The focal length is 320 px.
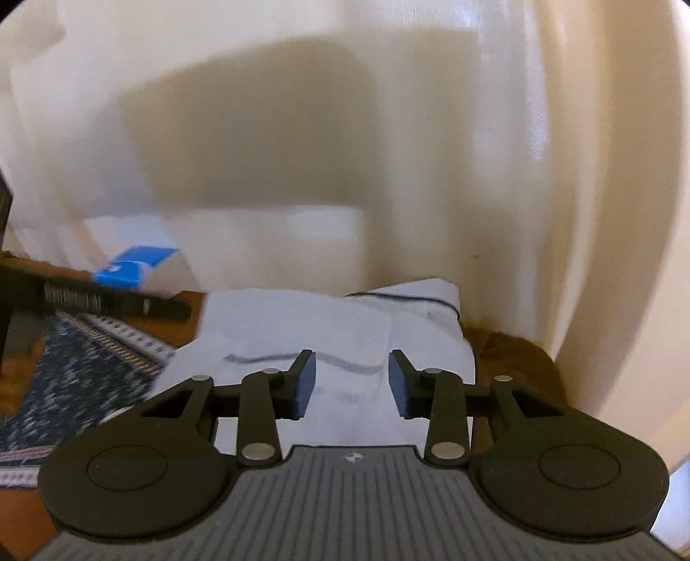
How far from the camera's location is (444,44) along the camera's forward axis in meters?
0.219

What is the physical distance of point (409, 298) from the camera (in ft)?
0.926

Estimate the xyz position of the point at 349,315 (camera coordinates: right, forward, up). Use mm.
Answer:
(1, 259, -27)

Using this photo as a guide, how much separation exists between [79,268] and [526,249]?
2.743 feet

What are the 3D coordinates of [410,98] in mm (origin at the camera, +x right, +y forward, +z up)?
(58, 261, 170)

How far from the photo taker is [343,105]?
27.7cm

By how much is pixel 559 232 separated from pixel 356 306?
229 mm

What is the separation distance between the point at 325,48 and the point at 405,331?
265 millimetres

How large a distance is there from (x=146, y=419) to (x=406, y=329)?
0.690 feet

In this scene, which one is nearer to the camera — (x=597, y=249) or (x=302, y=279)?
(x=597, y=249)

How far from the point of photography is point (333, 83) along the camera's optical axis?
10.41 inches

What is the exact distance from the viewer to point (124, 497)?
0.119ft

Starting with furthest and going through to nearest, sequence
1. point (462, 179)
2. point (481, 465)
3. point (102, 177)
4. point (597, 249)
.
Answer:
point (102, 177), point (462, 179), point (597, 249), point (481, 465)

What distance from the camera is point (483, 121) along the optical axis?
10.07 inches

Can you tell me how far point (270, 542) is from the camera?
0.116 ft

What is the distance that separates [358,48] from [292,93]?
8.0 centimetres

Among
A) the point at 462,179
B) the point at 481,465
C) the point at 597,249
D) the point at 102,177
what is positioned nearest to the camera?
the point at 481,465

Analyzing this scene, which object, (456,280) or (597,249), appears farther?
(456,280)

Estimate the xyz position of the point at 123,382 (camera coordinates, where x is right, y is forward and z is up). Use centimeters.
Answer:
(-25.8, 29.1, -11.5)

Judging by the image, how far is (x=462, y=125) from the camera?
10.40 inches

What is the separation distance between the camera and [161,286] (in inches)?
16.50

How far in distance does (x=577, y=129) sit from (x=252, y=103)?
1.079 feet

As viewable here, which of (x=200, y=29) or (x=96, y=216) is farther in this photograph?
(x=96, y=216)
